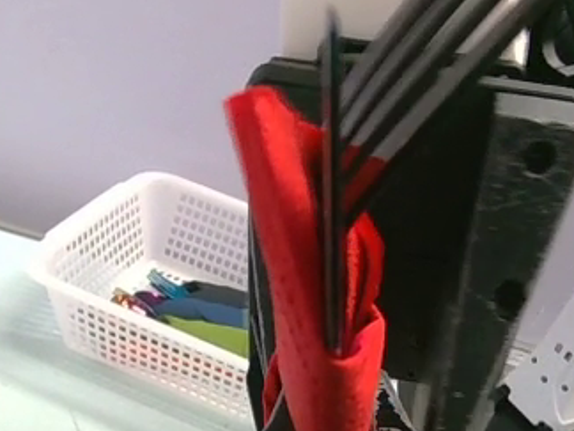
> Of the napkin located at (x=303, y=261) and the spot at pixel (x=163, y=187), which one is farther from the camera?
spot at pixel (x=163, y=187)
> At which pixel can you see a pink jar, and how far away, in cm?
not in view
